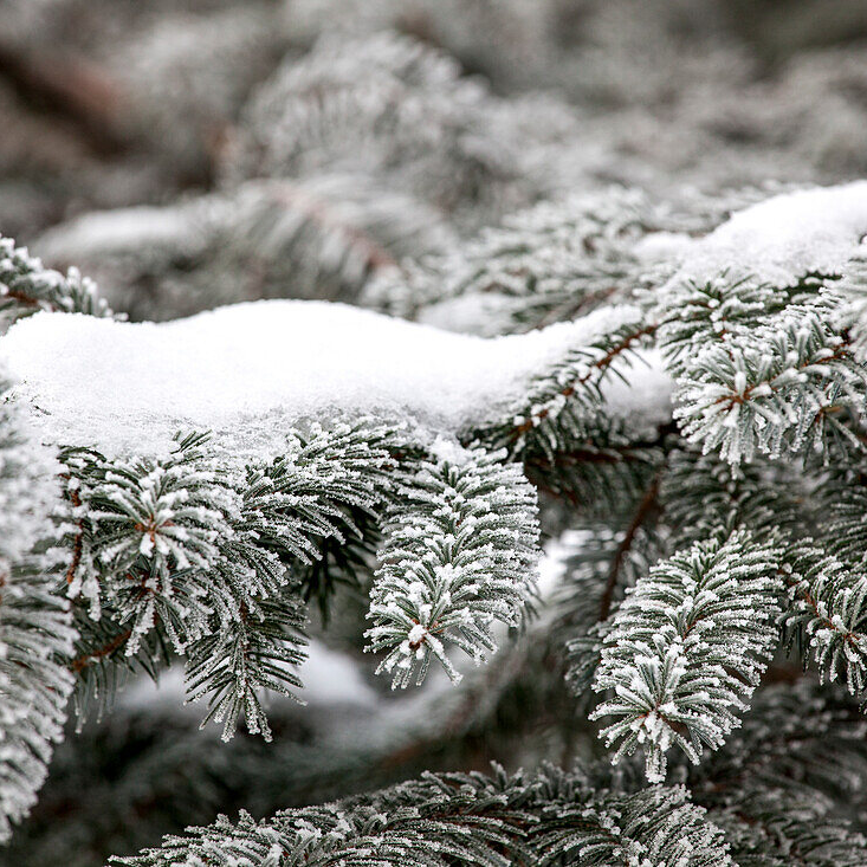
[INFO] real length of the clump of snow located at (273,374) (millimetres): 279
